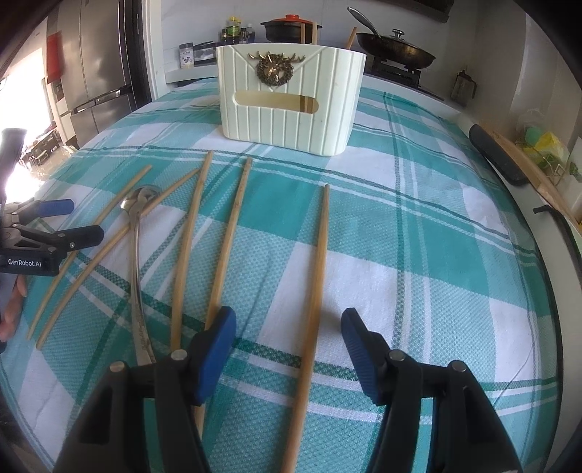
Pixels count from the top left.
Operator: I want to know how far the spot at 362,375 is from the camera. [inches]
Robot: 3.1 inches
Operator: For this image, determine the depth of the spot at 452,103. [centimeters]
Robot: 51.7 centimeters
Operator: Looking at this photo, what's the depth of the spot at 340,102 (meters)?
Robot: 0.178 meters
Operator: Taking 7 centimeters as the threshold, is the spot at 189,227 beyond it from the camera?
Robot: yes
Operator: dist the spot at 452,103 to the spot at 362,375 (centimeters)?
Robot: 94.5 centimeters
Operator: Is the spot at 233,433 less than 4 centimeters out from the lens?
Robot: no
